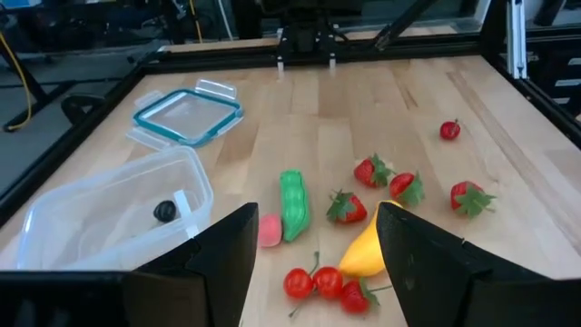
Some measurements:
fingertip plane to the strawberry near 346,212: 0.17 meters
hand move to the tupperware near 93,230: left 0.24 meters / down 0.13 meters / forward 0.19 meters
the green pea pod distance from fingertips: 0.21 meters
the strawberry near 346,212 left or right of hand: right
